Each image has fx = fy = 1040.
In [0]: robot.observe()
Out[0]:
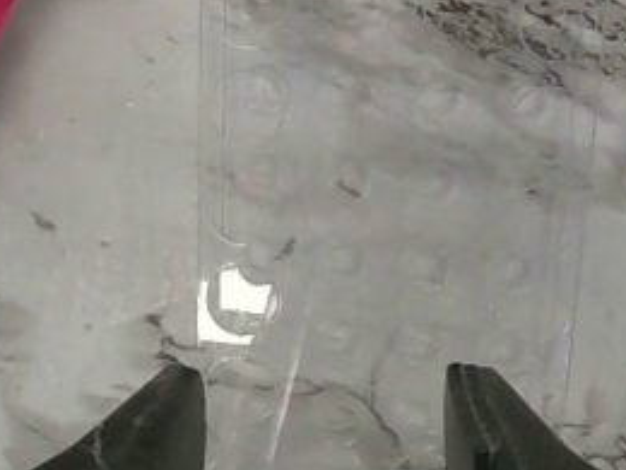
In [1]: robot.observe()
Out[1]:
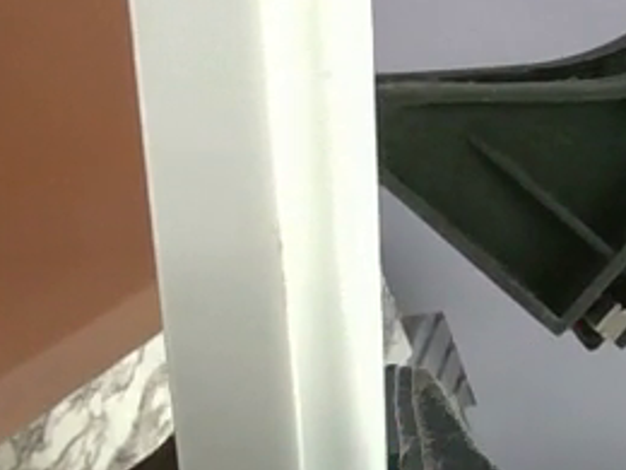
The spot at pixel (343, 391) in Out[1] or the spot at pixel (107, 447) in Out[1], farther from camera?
Looks like the spot at pixel (107, 447) in Out[1].
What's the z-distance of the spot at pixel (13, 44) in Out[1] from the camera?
About 310 millimetres from the camera.
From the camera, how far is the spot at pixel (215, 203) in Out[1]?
The depth is 80 millimetres.
